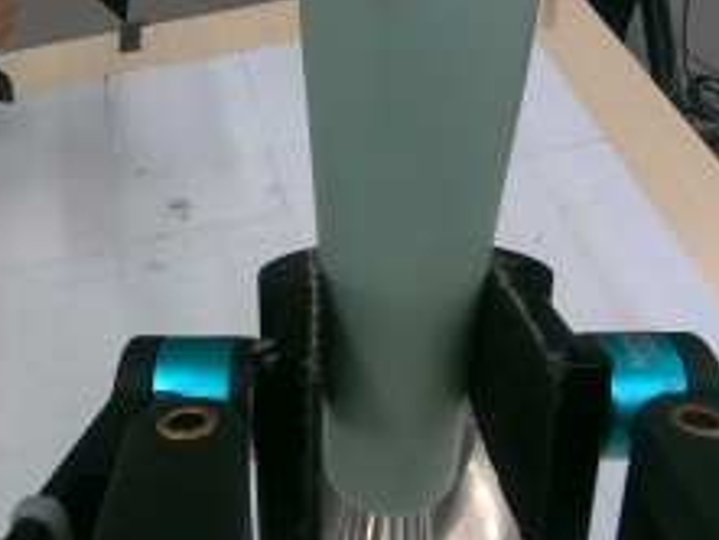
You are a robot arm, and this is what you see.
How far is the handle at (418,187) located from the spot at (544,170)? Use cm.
47.7 cm
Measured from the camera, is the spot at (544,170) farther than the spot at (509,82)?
yes
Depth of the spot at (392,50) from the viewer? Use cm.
7.4 cm
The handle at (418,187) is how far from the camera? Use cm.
8.2 cm
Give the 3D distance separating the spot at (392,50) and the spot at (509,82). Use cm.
1.5 cm
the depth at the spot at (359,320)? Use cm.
9.4 cm
